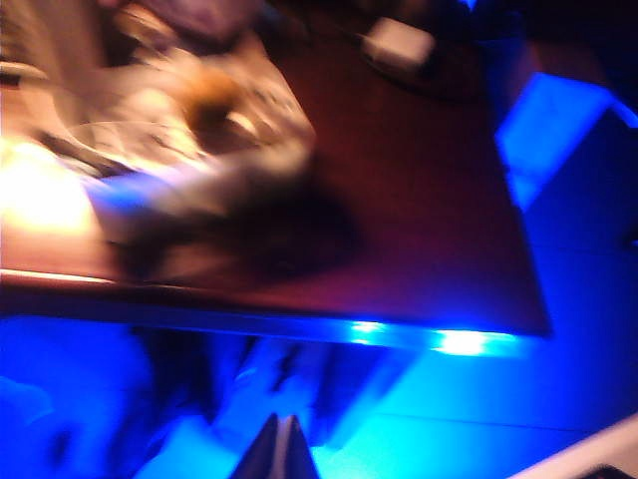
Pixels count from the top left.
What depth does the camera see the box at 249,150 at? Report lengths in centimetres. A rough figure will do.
43 cm
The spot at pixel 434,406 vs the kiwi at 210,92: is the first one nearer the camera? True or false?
false
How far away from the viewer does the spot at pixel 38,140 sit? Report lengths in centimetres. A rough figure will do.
50 cm
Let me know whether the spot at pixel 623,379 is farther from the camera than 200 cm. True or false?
false
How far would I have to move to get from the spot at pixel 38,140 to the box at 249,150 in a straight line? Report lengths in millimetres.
253 mm
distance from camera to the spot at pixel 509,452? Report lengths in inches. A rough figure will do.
46 in
